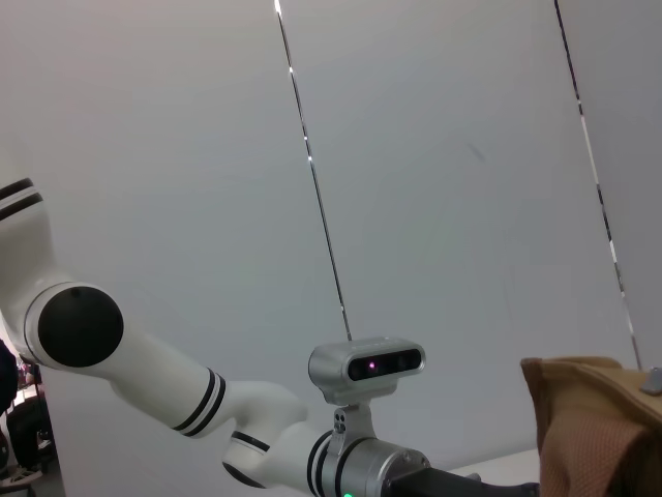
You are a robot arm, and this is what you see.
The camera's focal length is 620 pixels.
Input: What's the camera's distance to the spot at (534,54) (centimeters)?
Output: 88.8cm
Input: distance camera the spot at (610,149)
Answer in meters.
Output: 0.846m
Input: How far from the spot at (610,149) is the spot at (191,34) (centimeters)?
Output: 57.3cm
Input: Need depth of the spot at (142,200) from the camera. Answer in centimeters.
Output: 78.8cm
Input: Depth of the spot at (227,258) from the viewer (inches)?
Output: 31.6in
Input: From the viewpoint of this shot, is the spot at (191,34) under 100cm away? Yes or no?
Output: yes
